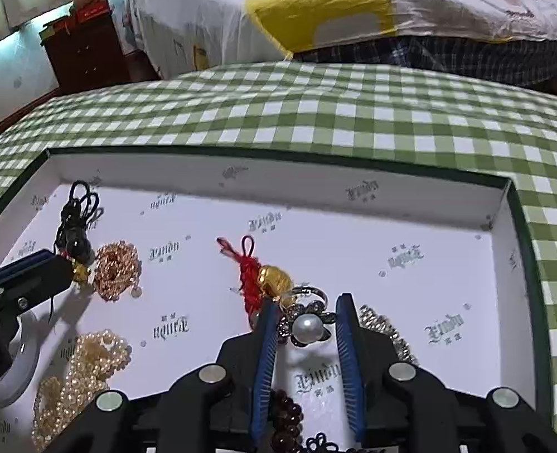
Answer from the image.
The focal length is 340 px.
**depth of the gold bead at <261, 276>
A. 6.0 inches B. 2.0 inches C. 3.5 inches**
A

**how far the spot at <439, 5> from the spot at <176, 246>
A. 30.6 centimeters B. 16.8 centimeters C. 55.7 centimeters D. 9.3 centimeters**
C

